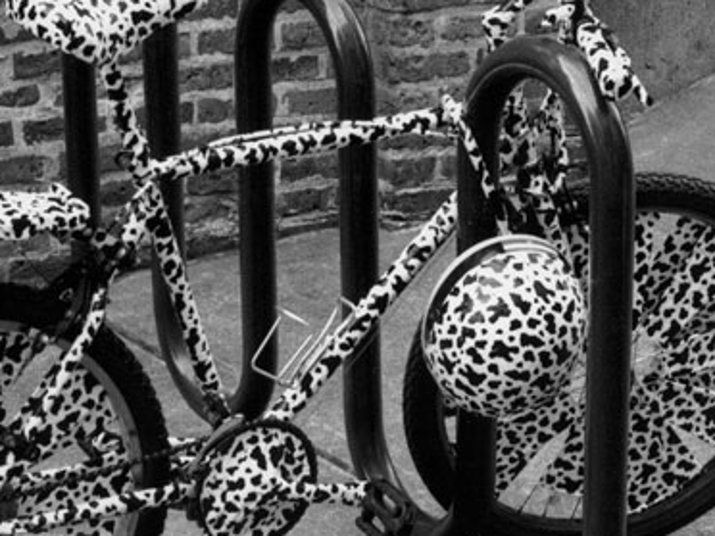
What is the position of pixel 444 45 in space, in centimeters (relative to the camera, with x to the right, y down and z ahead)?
(23, -58, 592)

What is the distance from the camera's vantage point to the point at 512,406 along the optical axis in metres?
3.58

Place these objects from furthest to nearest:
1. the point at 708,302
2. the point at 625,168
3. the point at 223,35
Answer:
1. the point at 223,35
2. the point at 708,302
3. the point at 625,168

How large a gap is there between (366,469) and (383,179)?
219 centimetres

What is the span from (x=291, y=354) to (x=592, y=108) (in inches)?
71.5

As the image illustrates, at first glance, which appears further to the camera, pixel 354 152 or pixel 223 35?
pixel 223 35

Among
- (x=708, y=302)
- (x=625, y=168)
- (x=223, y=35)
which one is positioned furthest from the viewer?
(x=223, y=35)

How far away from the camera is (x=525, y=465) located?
13.4 ft

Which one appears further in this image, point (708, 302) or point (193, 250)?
point (193, 250)

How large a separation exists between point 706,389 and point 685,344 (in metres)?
0.11

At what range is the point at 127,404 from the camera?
11.6ft

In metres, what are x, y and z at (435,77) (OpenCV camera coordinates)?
(0.20, -0.50, 5.94)

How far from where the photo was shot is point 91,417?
3.50 m

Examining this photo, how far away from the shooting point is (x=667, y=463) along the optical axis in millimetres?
4066

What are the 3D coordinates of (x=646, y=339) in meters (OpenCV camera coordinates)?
(0.50, 0.12, 3.96)

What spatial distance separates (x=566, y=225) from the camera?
382cm

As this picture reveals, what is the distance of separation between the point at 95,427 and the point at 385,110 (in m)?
2.66

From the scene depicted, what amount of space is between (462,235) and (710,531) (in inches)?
35.1

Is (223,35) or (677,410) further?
(223,35)

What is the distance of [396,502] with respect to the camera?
3.83m

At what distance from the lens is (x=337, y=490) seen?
374cm

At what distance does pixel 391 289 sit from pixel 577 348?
1.05 ft

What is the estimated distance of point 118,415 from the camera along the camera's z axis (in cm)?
354
